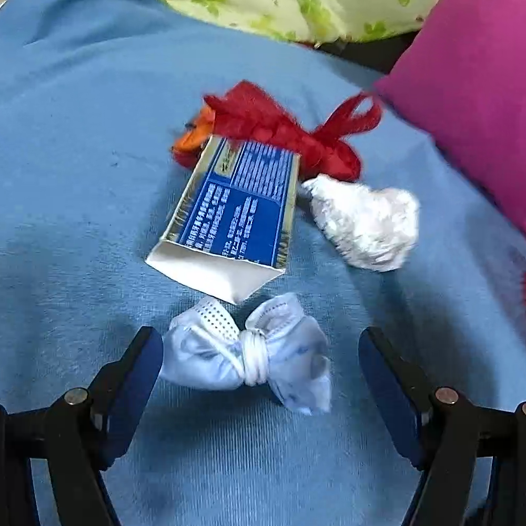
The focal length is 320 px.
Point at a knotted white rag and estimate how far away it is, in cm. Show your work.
Location: (280, 346)
Edges: (170, 323), (329, 361)
Size in pixels = sqrt((329 - 170)**2 + (361 - 323)**2) = 163 px
Actual size ~ 7.1 cm
Depth = focal length * actual size / size in pixels = 320 * 7.1 / 163 = 13.9 cm
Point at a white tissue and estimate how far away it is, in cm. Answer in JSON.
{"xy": [374, 228], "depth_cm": 18.0}
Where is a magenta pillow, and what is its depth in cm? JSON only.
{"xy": [499, 59], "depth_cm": 28.9}
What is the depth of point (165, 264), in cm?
15.6
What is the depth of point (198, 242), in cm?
14.0
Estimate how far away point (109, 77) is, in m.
0.282
